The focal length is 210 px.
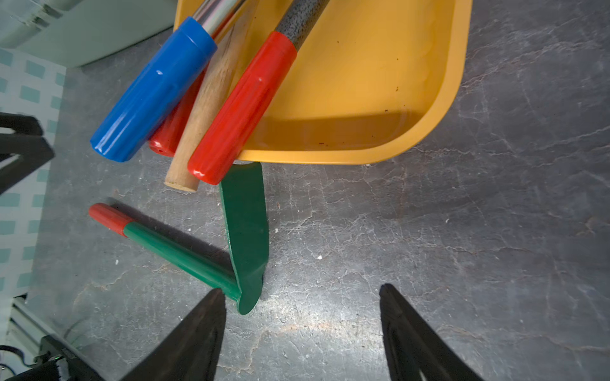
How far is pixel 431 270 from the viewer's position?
0.167 meters

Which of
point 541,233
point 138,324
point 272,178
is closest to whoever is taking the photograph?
point 541,233

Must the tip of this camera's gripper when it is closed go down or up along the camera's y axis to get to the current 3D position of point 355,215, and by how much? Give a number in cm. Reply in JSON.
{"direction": "up", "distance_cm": 2.4}

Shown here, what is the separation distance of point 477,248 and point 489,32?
0.156 metres

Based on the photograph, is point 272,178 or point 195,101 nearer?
point 195,101

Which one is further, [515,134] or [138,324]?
[138,324]

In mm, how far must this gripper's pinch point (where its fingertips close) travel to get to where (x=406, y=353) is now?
42

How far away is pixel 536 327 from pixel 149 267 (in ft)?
1.341

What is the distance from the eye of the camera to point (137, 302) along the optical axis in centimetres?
31.0

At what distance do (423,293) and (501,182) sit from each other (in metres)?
0.096

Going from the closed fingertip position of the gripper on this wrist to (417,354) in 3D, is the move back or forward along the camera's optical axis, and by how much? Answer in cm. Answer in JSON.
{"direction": "back", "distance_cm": 2.8}

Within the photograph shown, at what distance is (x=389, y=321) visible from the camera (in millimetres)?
87

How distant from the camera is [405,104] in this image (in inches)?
7.27

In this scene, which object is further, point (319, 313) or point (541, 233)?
point (319, 313)

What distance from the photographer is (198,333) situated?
0.073 metres

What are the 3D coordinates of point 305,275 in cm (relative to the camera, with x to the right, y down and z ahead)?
(0.5, 8.3, 20.9)

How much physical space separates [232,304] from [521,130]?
0.983ft

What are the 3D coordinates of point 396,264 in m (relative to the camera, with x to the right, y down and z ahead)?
(0.081, 0.062, 0.177)

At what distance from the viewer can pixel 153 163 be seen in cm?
33.2

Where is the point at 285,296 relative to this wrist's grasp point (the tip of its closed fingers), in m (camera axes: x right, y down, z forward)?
(-0.015, 0.055, 0.120)

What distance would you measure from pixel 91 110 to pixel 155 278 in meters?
0.379

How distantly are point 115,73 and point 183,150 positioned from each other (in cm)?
41.1

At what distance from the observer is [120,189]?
14.30 inches

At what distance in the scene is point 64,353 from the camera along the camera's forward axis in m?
0.373

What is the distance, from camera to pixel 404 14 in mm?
192

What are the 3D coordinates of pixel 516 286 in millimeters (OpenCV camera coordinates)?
(148, 65, 146)

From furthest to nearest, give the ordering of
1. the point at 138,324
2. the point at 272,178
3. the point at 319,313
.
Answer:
the point at 138,324
the point at 272,178
the point at 319,313
